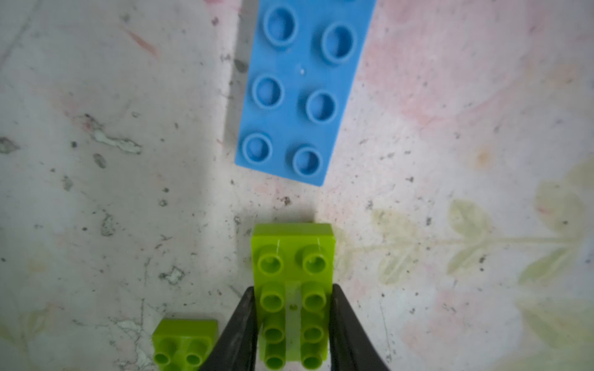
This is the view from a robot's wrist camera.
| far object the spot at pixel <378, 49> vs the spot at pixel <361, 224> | The spot at pixel <361, 224> |
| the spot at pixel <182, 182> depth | 9.3 cm |
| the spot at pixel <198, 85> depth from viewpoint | 8.2 cm |
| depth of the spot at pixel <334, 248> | 7.8 cm |
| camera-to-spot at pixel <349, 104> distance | 8.3 cm |
